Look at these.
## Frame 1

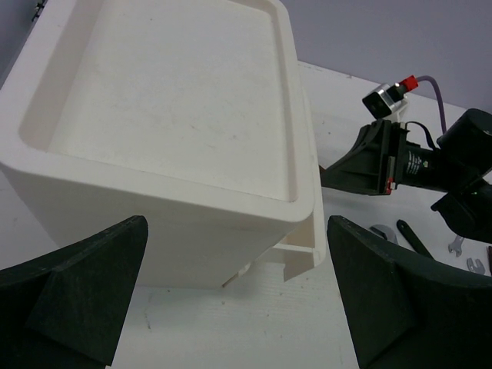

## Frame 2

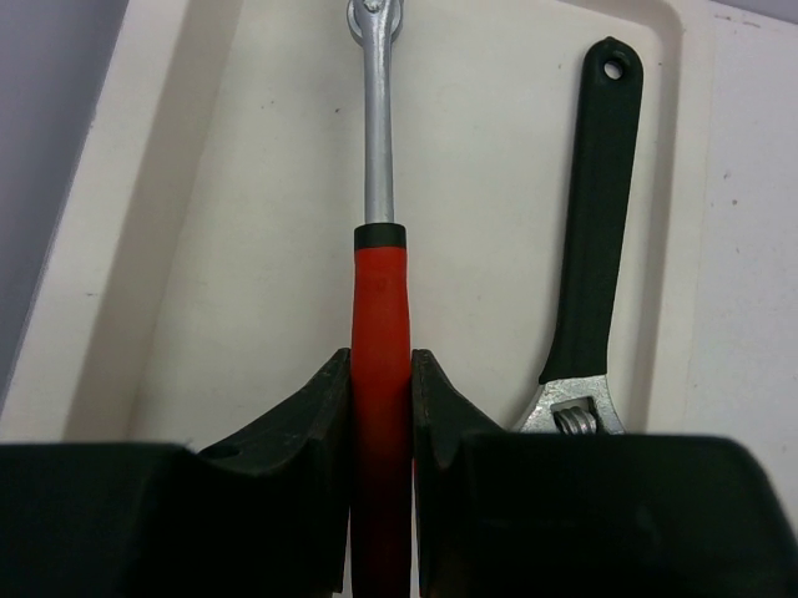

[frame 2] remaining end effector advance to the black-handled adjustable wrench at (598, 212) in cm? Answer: 6.0 cm.
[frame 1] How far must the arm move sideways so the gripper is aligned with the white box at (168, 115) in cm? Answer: 5.2 cm to the left.
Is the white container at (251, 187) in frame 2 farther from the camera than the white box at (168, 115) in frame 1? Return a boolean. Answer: False
